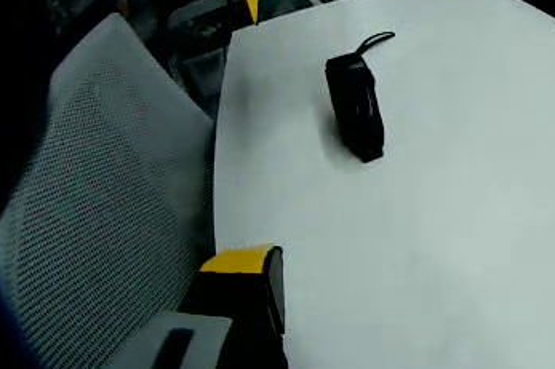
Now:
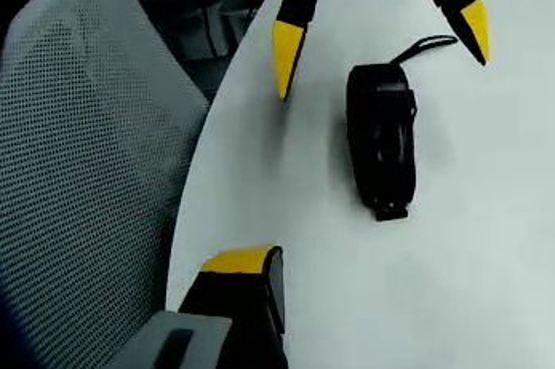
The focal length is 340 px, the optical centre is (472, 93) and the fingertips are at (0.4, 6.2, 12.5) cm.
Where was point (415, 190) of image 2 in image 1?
[384, 144]
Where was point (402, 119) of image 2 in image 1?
[367, 83]
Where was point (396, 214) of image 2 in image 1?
[376, 155]
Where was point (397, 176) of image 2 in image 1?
[370, 125]
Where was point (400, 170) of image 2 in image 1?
[372, 120]
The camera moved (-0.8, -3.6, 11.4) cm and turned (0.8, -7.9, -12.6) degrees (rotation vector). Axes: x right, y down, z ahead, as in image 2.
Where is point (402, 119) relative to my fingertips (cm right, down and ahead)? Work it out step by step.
In image 1: (367, 83)
Lens distortion: small
Corrected for the turn = (367, 83) rotated by (-0.8, 7.9, 12.6) degrees = (420, 71)
Shift in y = 71 - 119 = -48 px
Pixels from centre = 71 - 93 = -22 px
Depth = (focal length × move down - pixels from centre × move ahead) / shift = (340 × (-3.6) - (-22) × 11.4) / (-48) = (-1224 - (-250.8)) / (-48) = -973.2 / (-48) = 20.3 cm
Right of the camera = (x - centre x) × depth / focal length = (402 - 472) × 20.3 / 340 = -4.2 cm
Down from the camera = (y - centre y) × depth / focal length = (119 - 93) × 20.3 / 340 = 1.6 cm
From the fingertips = (right, down, depth) - fingertips = (-4.2, 1.6, 20.3) - (0.4, 6.2, 12.5) = (-4.6, -4.6, 7.8) cm
Between the fingers? no
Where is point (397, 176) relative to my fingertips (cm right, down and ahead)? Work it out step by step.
In image 1: (370, 125)
Lens distortion: small
Corrected for the turn = (370, 125) rotated by (-0.8, 7.9, 12.6) degrees = (414, 111)
Shift in y = 111 - 176 = -65 px
Pixels from centre = 111 - 93 = 18 px
Depth = (focal length × move down - pixels from centre × move ahead) / shift = (340 × (-3.6) - 18 × 11.4) / (-65) = (-1224 - 205.2) / (-65) = -1429.2 / (-65) = 22.0 cm
Right of the camera ≈ -5.0 cm
Down from the camera ≈ 5.6 cm
From the fingertips = (right, down, depth) - fingertips = (-5.0, 5.6, 22.0) - (0.4, 6.2, 12.5) = (-5.4, -0.6, 9.5) cm
Between the fingers? no
